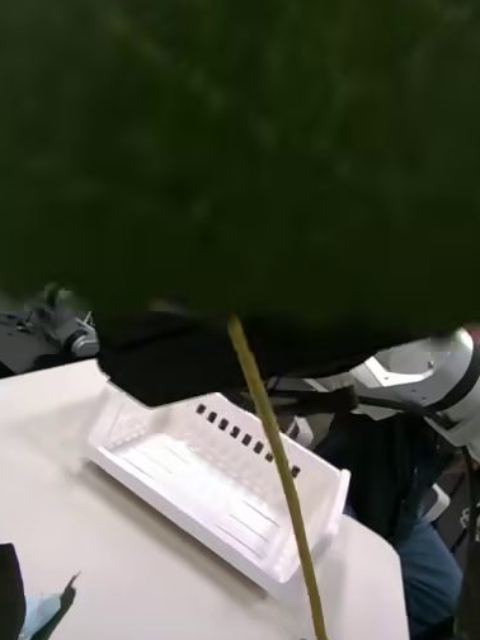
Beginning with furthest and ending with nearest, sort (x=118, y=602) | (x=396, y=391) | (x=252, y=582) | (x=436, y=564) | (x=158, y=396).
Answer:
(x=436, y=564) → (x=252, y=582) → (x=118, y=602) → (x=396, y=391) → (x=158, y=396)

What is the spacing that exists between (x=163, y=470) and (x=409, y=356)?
0.548 m

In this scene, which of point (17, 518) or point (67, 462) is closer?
point (17, 518)

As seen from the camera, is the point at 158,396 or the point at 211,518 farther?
the point at 211,518

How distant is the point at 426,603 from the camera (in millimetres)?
1349

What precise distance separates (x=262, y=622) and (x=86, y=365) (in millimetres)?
610

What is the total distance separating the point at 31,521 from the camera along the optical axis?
55.6 centimetres

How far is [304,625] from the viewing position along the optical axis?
0.622 m

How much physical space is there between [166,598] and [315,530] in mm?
239

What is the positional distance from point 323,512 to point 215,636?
26.8 centimetres

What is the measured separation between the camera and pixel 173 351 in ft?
0.473

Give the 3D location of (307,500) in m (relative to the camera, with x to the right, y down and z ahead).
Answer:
(0.116, 0.309, 0.851)

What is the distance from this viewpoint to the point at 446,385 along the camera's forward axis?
32.9cm

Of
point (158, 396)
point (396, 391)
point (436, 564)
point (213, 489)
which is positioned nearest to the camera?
point (158, 396)

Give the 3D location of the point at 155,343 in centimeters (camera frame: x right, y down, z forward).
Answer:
(-2.4, 0.7, 14.3)

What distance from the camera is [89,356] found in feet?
8.018

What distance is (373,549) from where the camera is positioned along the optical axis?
90.3 centimetres

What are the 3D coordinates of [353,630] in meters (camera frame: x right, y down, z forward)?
(0.151, 0.413, 0.660)

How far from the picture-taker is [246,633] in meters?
0.562

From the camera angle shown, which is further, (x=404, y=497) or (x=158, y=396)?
(x=404, y=497)

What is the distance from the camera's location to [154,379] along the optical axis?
0.496 feet

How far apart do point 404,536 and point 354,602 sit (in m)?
0.853

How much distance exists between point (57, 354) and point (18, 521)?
79.01 inches
